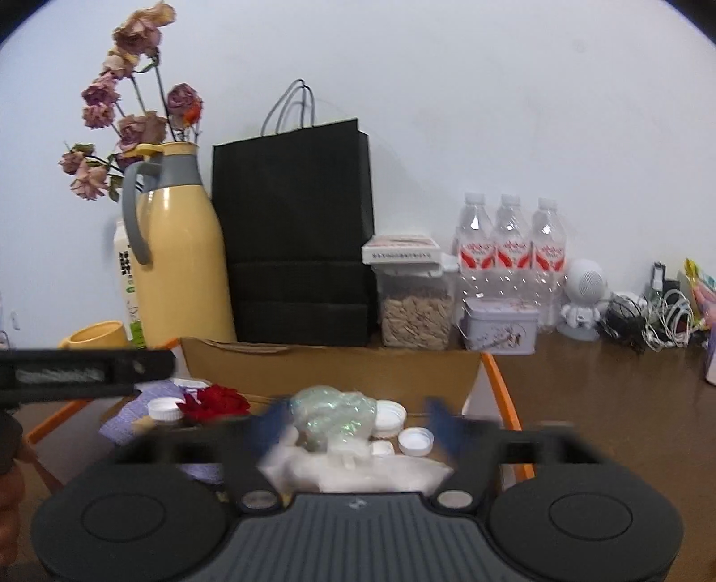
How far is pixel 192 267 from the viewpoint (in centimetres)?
37.4

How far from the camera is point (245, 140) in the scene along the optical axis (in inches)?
17.33

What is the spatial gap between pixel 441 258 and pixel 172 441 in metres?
0.39

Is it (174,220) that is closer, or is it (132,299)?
(174,220)

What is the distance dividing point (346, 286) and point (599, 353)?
0.40 meters

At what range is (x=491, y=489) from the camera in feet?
0.20

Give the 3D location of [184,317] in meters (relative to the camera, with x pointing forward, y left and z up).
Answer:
(0.380, 0.220, 0.008)

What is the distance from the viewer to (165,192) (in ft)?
1.13

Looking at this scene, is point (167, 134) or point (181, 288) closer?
point (181, 288)

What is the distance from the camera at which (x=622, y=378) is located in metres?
0.34

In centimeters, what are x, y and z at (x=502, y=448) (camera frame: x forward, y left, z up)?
(7.6, -3.7, -3.2)

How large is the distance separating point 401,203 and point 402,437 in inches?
15.74

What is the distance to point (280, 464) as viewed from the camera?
17.6 centimetres

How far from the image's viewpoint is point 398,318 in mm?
458

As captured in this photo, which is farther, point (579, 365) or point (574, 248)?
point (574, 248)

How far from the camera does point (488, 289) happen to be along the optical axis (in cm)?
49.2

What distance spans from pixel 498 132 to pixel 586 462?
0.56 m

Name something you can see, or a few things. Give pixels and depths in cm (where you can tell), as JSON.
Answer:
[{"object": "white cap", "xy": [416, 441], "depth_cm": 25.5}, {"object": "clear crinkled bag", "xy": [333, 416]}]
